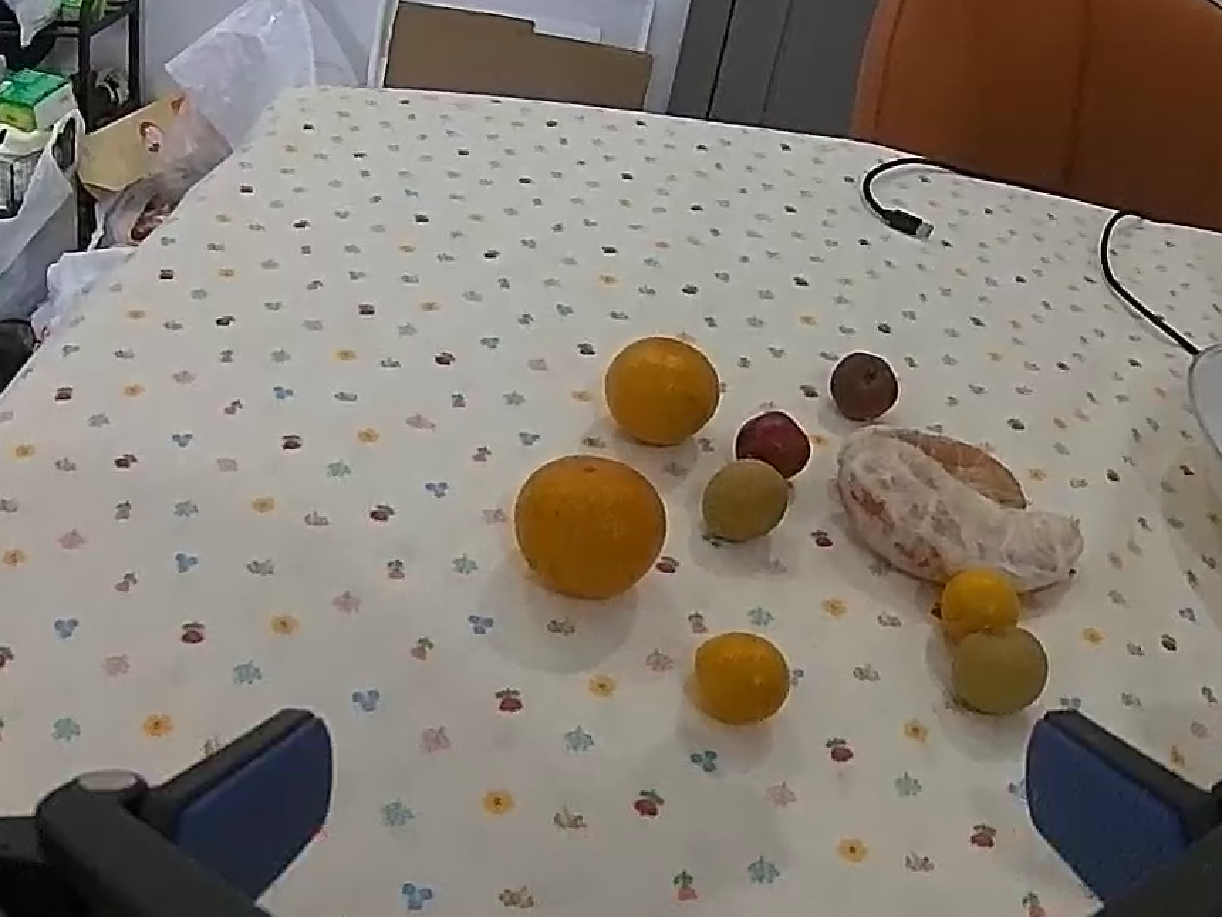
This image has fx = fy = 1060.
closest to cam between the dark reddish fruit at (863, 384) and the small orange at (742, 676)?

The small orange

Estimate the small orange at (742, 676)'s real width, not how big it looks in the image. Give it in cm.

2.7cm

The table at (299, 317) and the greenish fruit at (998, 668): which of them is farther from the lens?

The table

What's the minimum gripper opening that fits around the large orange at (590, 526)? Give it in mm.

44mm

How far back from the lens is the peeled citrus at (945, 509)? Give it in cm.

34.1cm

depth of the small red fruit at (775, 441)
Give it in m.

0.356m

